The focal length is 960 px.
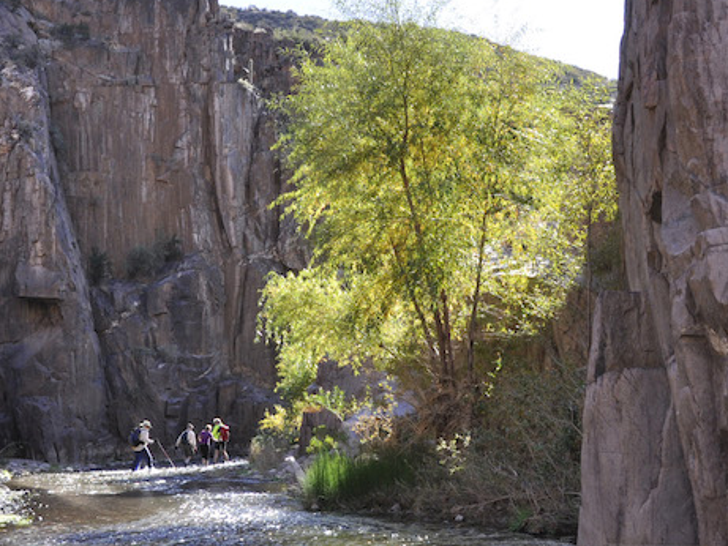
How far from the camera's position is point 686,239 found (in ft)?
30.6

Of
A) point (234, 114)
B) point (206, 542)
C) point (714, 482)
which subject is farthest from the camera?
point (234, 114)

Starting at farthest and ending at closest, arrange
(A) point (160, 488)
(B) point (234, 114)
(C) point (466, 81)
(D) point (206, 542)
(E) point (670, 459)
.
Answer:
(B) point (234, 114) → (A) point (160, 488) → (C) point (466, 81) → (D) point (206, 542) → (E) point (670, 459)

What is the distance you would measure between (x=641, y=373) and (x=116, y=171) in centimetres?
4345

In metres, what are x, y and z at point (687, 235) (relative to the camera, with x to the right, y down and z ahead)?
(3.04, -0.34, 9.34)

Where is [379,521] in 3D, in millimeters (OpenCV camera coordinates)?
(248, 4078, 15492)

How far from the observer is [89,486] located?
78.7ft

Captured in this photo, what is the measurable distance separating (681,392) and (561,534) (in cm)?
460

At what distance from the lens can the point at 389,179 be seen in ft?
58.1

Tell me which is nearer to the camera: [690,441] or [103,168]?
[690,441]

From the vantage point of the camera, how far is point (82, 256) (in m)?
49.2

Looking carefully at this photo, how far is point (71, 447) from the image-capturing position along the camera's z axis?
1629 inches

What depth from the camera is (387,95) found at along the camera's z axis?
56.6 ft

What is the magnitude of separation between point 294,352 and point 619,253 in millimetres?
11765

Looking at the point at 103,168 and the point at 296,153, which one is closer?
the point at 296,153

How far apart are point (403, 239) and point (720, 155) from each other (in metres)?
9.32

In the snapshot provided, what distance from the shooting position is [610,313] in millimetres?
12106

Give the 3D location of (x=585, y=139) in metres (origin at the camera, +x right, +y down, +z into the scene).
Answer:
(3.93, -2.37, 17.69)

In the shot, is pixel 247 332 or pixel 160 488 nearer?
pixel 160 488

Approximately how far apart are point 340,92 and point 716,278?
10.1 meters

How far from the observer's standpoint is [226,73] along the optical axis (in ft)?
181

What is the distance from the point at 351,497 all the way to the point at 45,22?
41878mm

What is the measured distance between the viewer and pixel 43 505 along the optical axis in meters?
19.1
